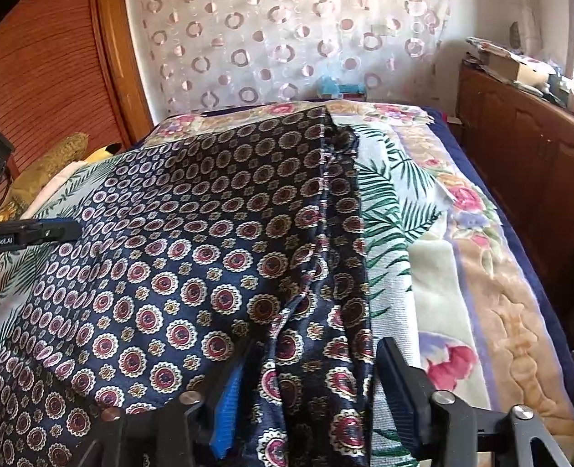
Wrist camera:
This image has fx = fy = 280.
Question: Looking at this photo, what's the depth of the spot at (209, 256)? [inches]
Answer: 6.4 inches

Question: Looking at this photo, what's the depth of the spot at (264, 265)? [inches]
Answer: 5.9 inches

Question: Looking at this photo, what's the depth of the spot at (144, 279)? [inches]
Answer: 6.0 inches

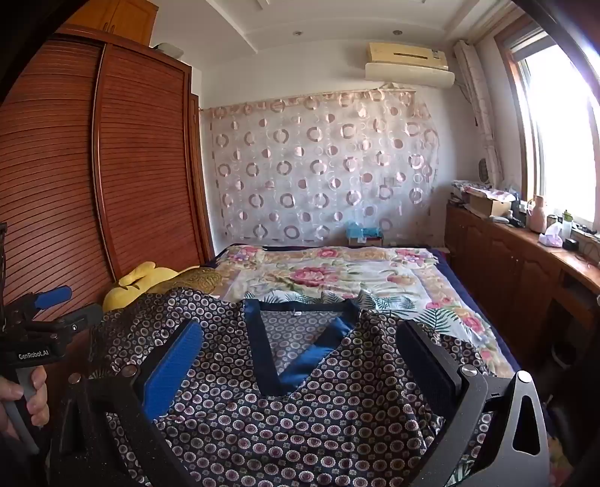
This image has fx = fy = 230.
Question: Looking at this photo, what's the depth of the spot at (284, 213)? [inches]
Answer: 86.9 inches

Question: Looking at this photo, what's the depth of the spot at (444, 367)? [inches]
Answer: 2.5 inches

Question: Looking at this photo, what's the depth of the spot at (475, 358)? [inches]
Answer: 10.5 inches

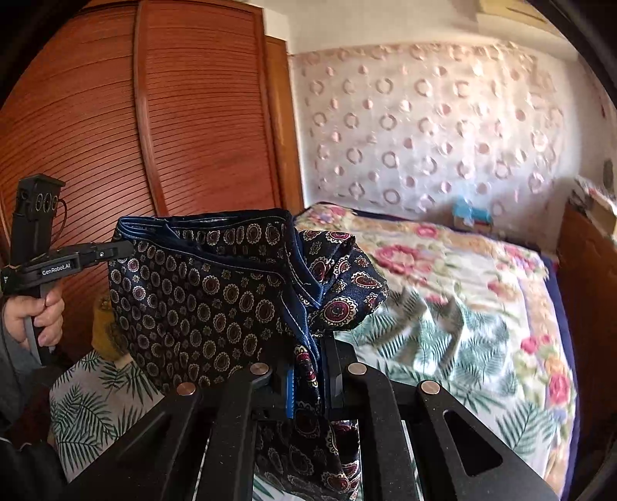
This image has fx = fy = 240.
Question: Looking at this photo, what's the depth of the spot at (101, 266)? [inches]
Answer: 24.1 inches

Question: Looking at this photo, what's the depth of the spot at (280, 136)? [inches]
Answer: 46.1 inches

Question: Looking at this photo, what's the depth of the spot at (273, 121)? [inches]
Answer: 43.2 inches

